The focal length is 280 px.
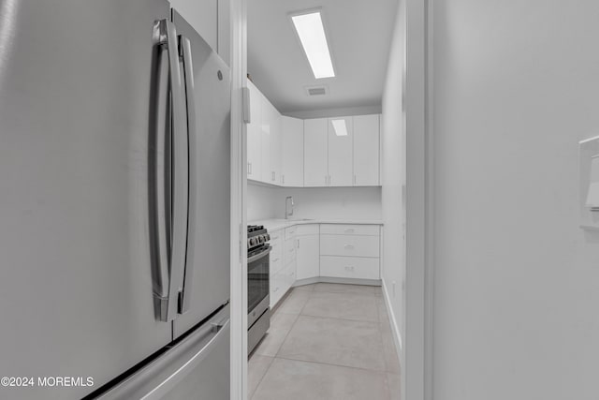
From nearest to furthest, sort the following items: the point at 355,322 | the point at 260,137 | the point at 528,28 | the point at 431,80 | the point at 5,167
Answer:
the point at 5,167 < the point at 528,28 < the point at 431,80 < the point at 355,322 < the point at 260,137

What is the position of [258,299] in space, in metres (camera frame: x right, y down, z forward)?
(-0.34, 0.84, 2.33)

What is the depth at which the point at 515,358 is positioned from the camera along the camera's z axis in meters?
0.56

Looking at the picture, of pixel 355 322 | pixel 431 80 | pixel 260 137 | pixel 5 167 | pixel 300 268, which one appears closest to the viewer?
pixel 5 167

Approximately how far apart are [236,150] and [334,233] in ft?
10.1

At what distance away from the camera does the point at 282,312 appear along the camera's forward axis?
10.1 feet

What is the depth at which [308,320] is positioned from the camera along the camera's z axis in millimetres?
2824

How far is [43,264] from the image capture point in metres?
0.49

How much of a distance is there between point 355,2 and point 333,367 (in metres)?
2.82

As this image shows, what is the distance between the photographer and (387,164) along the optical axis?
342 centimetres

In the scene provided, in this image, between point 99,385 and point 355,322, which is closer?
point 99,385

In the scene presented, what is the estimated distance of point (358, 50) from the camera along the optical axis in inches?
116

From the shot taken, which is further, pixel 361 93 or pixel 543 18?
pixel 361 93

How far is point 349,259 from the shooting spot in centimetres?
409

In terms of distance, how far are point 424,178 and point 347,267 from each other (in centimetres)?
314

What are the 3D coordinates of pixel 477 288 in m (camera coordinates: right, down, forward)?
(0.48, 0.23, 0.74)

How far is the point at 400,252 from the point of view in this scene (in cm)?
218

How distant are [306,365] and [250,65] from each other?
3.15 meters

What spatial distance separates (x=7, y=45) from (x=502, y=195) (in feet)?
3.13

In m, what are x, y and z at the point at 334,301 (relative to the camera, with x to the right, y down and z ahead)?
(0.43, 1.25, 3.41)

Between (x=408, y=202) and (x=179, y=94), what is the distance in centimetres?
93

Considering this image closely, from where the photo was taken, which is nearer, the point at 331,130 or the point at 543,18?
the point at 543,18

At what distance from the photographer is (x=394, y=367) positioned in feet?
6.54
